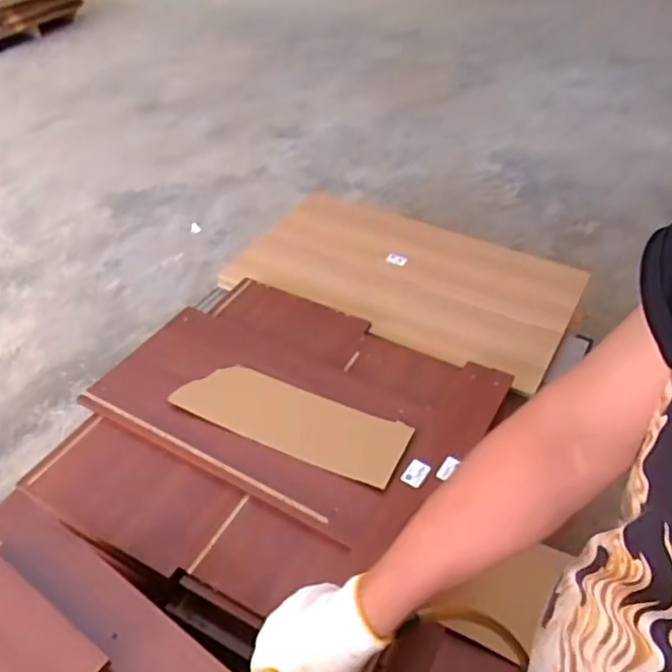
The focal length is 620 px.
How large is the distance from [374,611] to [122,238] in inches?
90.15

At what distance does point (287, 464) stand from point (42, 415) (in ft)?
3.071

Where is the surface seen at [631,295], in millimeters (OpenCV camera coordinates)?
(1104, -150, 2306)

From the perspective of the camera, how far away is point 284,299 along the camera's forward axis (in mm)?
1645

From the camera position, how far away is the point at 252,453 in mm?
1272

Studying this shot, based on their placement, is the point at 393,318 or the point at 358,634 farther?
the point at 393,318

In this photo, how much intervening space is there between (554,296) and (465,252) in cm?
34.3

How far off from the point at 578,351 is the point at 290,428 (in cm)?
79.7

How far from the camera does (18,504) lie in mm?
1220

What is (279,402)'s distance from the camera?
4.499ft

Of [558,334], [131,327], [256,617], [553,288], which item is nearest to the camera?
[256,617]

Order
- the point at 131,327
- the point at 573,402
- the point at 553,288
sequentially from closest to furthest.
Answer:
1. the point at 573,402
2. the point at 553,288
3. the point at 131,327

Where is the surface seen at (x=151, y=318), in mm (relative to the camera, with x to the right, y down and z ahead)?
(-608, -58, 2036)

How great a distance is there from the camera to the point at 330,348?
152.9 cm

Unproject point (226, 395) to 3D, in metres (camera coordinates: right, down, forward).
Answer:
(-0.244, 0.133, 1.379)

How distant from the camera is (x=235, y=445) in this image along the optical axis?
50.58 inches

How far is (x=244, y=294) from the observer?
166.0 cm

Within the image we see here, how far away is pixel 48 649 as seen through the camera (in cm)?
87.2

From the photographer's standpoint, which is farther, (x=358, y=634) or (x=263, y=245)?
(x=263, y=245)

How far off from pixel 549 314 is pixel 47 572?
132.0 cm

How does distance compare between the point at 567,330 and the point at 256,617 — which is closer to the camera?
the point at 256,617

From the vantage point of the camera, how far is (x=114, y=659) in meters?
0.918

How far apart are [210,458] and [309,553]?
29.3cm
